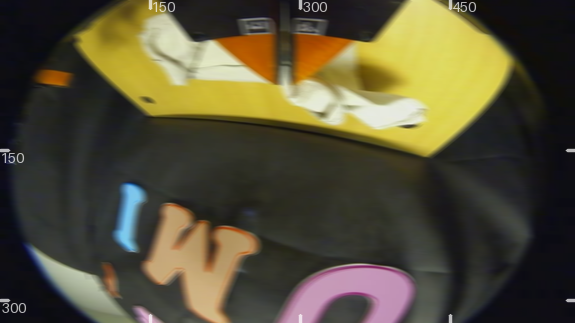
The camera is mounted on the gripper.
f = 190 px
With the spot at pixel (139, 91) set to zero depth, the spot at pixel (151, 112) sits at 145 mm.
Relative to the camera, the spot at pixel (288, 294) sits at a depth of 273 mm.
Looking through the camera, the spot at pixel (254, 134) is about 500 mm away.
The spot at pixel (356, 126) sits 452 mm from the camera.
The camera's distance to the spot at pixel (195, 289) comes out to 286 mm.
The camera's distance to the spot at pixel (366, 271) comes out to 283 mm.
